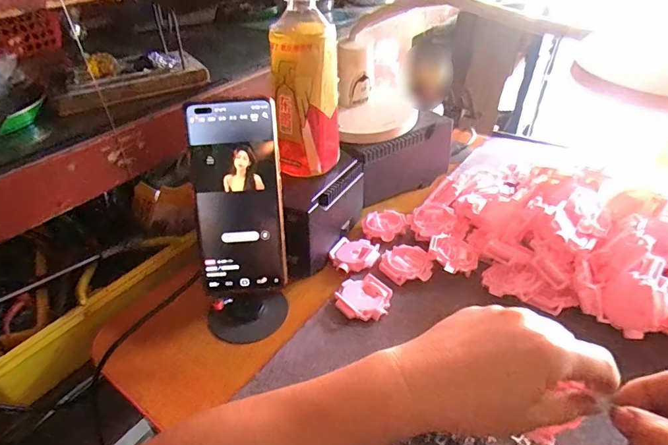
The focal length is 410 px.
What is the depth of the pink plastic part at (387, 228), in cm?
50.7
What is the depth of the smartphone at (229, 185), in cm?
35.7
